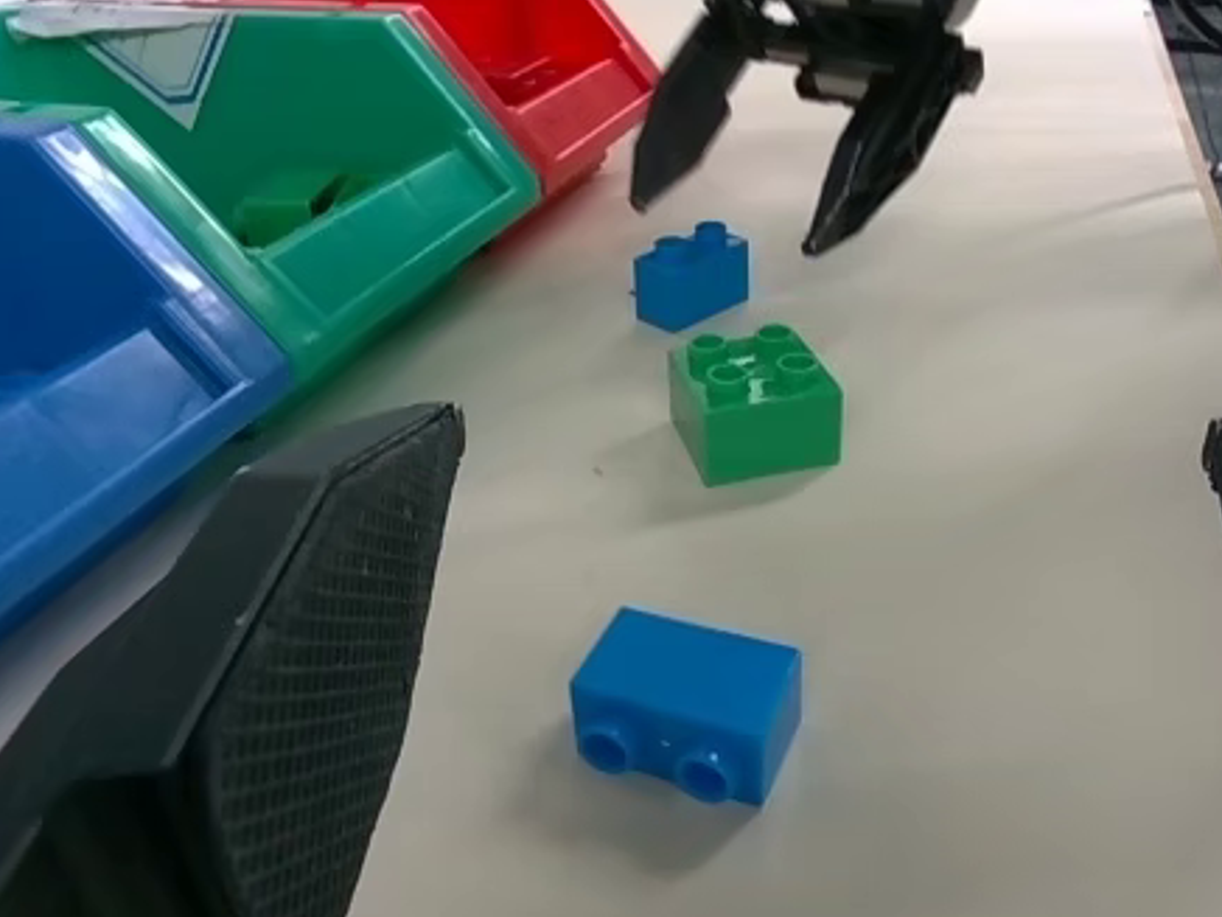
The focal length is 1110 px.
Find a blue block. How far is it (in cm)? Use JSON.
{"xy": [693, 705], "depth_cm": 16.5}
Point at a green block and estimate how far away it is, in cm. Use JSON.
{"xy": [755, 405], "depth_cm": 23.9}
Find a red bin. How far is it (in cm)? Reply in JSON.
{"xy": [525, 32], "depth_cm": 43.4}
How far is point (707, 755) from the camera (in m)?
0.162
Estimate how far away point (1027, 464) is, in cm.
24.7
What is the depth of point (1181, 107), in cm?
49.0
